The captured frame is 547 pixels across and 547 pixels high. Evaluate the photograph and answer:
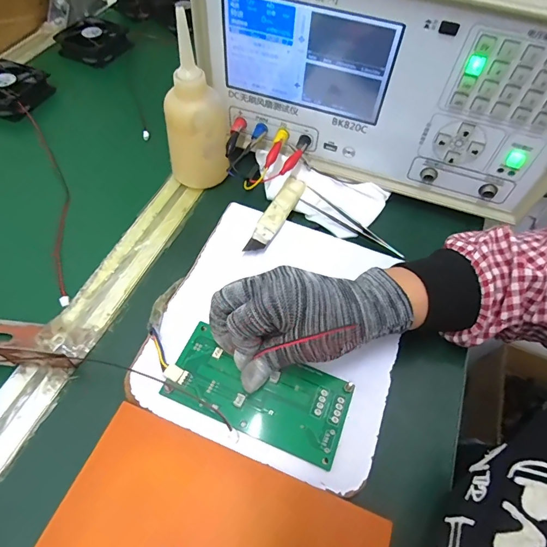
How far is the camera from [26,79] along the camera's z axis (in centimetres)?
50.6

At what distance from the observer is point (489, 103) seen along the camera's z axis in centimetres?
32.5

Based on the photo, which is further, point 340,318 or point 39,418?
point 39,418

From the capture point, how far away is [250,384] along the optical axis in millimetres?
282

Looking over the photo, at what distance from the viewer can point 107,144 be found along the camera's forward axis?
532mm

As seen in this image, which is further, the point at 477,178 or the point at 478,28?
the point at 477,178

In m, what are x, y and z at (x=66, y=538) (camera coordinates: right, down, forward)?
(-0.129, 0.165, 0.241)

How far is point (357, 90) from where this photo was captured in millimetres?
357

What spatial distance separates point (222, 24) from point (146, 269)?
0.237 m

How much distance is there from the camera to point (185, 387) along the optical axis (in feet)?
0.955

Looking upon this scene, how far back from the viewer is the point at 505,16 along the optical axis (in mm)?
273

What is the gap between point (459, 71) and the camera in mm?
312

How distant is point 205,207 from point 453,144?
251 mm

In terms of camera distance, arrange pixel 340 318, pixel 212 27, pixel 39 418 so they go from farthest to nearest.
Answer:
1. pixel 212 27
2. pixel 39 418
3. pixel 340 318

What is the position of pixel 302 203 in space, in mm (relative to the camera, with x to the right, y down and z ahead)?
(30, -74, 408)

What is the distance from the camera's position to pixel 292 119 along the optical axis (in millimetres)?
403

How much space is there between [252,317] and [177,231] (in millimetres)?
176

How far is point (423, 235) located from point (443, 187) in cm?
5.6

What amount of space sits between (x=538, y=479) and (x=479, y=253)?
6.36 inches

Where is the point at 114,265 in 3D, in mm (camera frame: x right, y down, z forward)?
(-153, -8, 372)

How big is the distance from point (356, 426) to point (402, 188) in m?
0.253

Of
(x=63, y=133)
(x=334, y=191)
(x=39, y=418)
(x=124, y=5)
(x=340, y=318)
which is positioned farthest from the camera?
(x=124, y=5)

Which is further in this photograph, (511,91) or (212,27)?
(212,27)
